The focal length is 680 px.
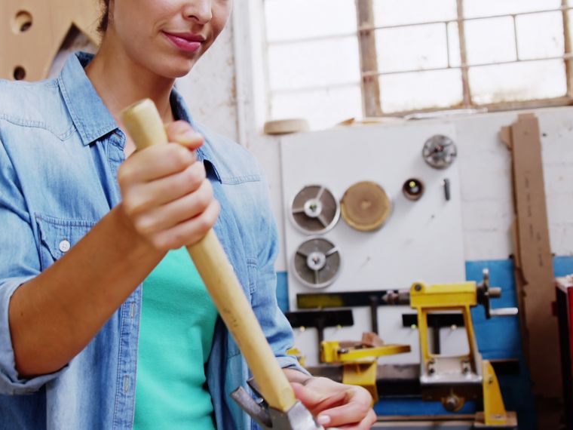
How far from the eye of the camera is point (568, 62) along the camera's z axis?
3404mm

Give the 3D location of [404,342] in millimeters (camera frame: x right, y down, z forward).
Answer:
(541, 584, 3174)

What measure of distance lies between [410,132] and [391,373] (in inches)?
44.0

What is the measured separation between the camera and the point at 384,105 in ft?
11.7

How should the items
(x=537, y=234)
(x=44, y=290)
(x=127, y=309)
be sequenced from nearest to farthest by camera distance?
(x=44, y=290)
(x=127, y=309)
(x=537, y=234)

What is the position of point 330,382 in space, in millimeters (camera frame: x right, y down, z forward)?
(60, 228, 938)

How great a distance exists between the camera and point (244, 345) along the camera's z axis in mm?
671

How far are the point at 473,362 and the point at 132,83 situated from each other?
2.09 meters

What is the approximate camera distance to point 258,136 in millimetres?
3363

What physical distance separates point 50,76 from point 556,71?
2479 mm

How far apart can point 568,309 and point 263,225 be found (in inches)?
69.8

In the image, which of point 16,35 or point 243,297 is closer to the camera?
point 243,297

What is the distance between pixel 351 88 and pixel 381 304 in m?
1.15

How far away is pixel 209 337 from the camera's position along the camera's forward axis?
0.99 metres

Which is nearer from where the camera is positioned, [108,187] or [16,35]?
[108,187]

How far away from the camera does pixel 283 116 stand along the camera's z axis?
11.9 ft

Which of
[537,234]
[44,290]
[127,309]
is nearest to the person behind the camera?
[44,290]

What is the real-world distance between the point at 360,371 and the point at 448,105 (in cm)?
148

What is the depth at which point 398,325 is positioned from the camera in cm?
318

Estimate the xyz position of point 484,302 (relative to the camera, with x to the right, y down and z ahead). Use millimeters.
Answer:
(767, 338, 2699)

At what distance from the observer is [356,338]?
3.21m

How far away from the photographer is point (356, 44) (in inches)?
141
